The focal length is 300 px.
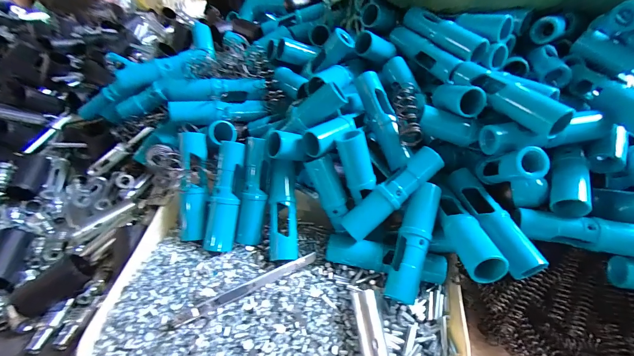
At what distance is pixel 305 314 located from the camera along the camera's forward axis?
0.911 feet

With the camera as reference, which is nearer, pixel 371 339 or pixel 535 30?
pixel 371 339

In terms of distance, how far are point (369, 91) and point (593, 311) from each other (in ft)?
1.026

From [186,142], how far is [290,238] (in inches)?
6.23

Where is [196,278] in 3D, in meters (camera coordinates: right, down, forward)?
(-0.122, 0.102, 0.300)

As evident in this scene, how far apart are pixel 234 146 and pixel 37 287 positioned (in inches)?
9.87

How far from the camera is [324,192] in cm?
32.7

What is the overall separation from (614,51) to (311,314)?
0.441 m

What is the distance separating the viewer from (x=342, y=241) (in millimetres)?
316

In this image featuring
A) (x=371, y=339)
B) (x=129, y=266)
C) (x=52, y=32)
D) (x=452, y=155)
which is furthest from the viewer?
(x=52, y=32)

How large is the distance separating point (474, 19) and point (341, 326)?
383mm

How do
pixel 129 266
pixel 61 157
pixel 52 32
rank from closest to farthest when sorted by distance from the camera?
pixel 129 266 < pixel 61 157 < pixel 52 32

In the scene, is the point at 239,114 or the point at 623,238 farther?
the point at 239,114

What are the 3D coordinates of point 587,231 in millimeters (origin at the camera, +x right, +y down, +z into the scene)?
(249, 49, 272)

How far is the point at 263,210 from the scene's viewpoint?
1.100 feet

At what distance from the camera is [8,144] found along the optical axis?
44.6cm

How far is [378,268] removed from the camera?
30.3cm

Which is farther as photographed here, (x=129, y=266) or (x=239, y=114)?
(x=239, y=114)

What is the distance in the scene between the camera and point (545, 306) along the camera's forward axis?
0.946 ft

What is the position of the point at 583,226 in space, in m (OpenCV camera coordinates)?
(0.246, 0.045, 0.273)

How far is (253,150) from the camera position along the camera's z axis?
1.075 ft

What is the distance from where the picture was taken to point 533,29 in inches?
14.40

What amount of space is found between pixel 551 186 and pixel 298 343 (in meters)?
0.288
